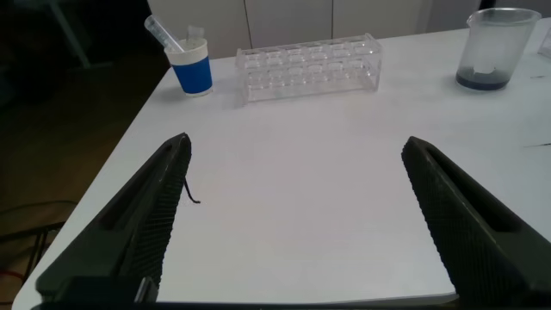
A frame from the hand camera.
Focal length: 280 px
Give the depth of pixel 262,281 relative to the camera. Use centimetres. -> 25.2 cm.
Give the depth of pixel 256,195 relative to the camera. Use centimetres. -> 32.9 cm.
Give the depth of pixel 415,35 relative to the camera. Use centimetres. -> 64.2 cm.
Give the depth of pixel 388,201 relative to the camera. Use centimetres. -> 30.1 cm.
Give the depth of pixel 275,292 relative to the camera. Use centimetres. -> 24.4 cm.
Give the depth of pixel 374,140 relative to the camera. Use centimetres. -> 37.9 cm.
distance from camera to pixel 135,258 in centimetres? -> 7.1 cm.
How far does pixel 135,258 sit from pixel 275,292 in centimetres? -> 20.0 cm.
